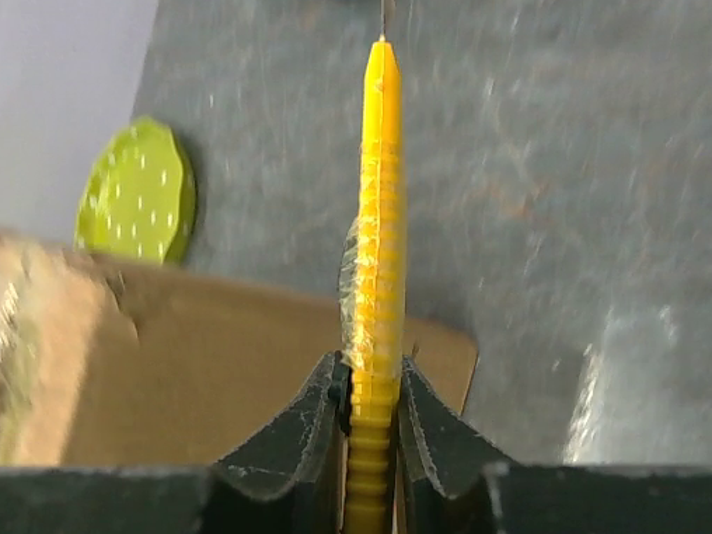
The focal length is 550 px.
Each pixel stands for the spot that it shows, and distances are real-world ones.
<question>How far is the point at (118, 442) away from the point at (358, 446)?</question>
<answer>10.2 centimeters</answer>
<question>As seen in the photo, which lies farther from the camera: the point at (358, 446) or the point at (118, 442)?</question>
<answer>the point at (118, 442)</answer>
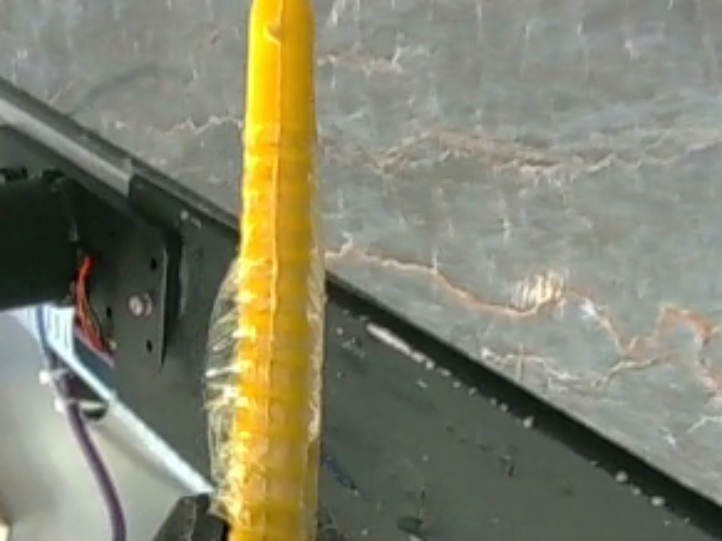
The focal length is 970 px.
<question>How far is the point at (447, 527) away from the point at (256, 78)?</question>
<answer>22.7 centimeters</answer>
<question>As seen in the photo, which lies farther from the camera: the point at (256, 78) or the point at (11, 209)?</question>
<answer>the point at (11, 209)</answer>
